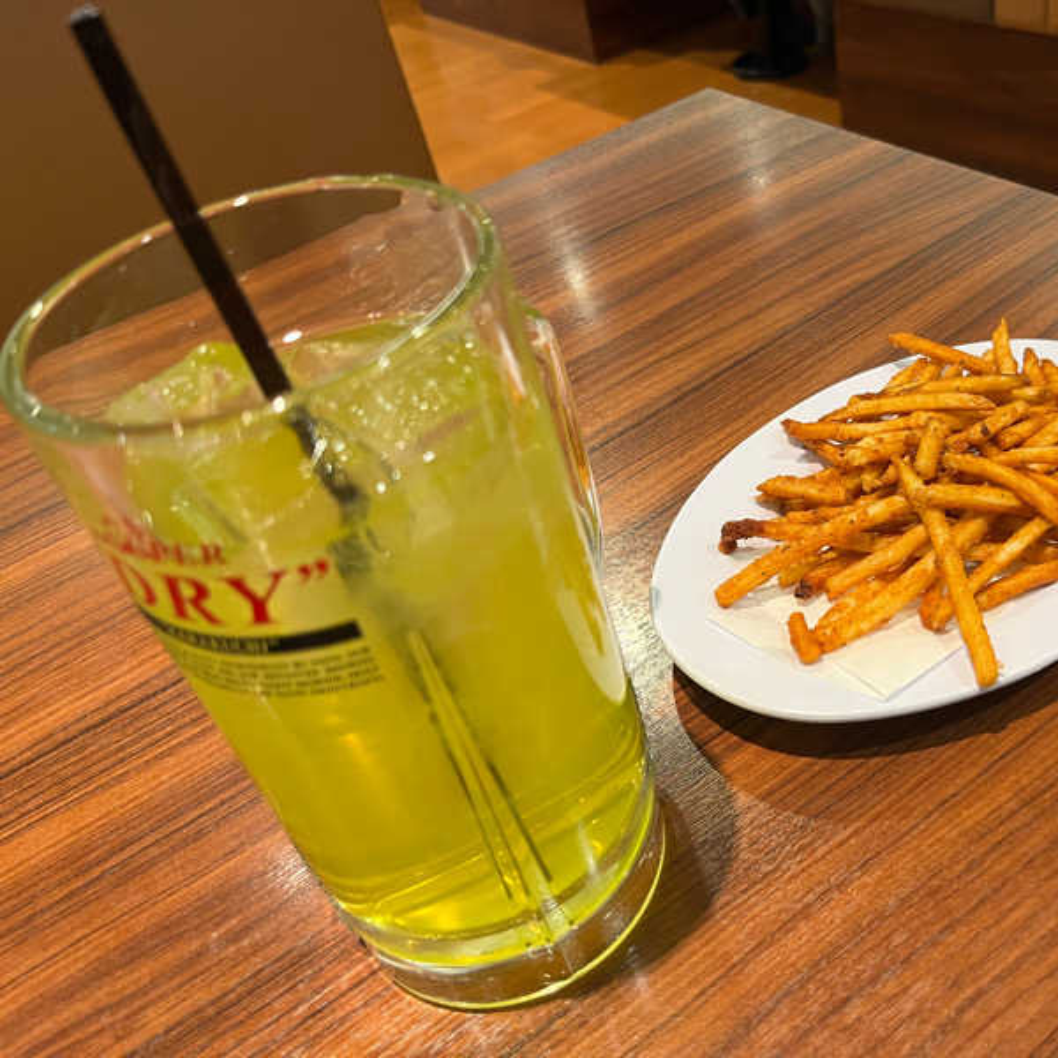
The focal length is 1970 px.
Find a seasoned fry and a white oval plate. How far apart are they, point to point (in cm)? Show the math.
Seasoned fry: at (953, 581), depth ≈ 67.5 cm
White oval plate: at (1011, 625), depth ≈ 68.2 cm
Gap in the image plane ≈ 2.6 cm
Depth gap = 68.2 - 67.5 = 0.7 cm
Straight-line distance = sqrt(gap in the image plane^2 + depth gap^2) = sqrt(2.6^2 + 0.7^2) = 2.7 cm
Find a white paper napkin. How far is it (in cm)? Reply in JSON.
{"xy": [850, 662], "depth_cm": 68.0}
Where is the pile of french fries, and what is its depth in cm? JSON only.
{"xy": [946, 492], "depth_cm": 69.3}
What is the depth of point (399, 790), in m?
0.559
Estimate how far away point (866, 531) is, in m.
0.711
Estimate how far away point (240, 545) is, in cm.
51.7
